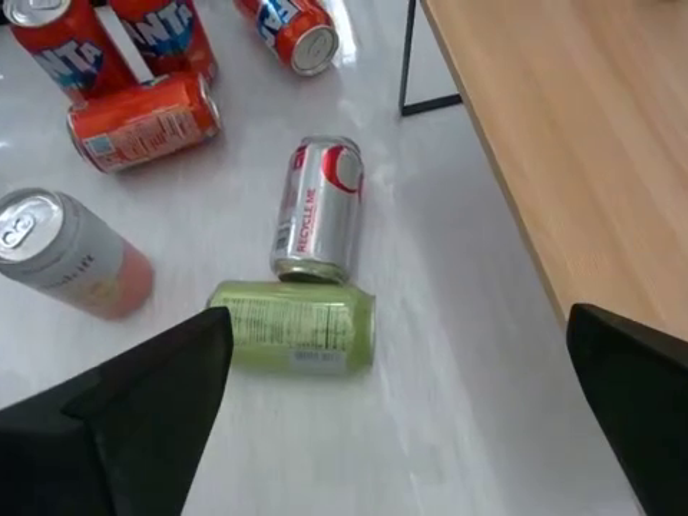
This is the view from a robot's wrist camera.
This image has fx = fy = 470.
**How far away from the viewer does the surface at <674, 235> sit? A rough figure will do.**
0.24 meters.

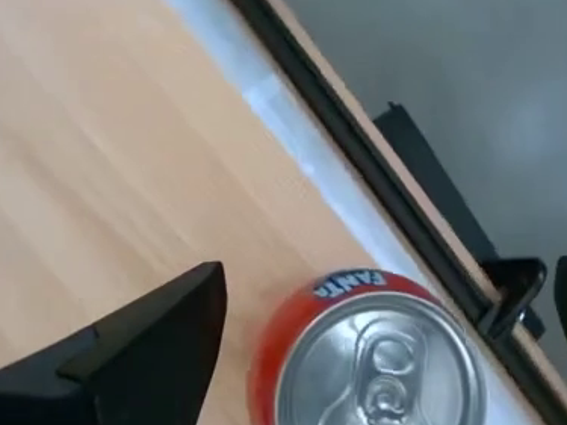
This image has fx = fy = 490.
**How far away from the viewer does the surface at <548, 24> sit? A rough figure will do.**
1.35 meters.

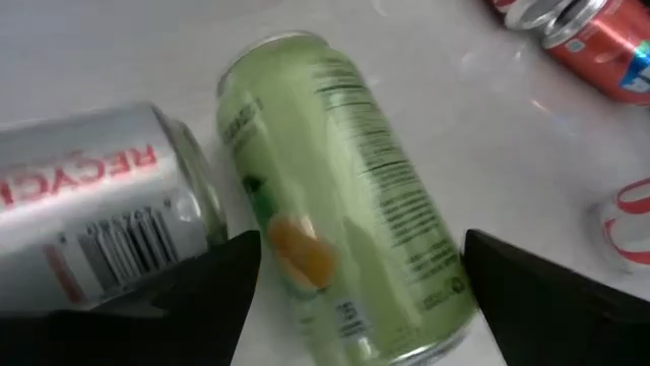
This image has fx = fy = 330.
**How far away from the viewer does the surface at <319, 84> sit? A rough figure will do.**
0.11 meters.

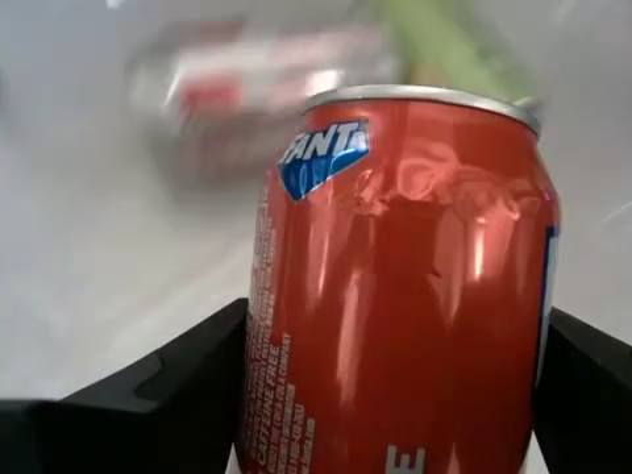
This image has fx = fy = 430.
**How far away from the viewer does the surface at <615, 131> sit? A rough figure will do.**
0.30 meters.

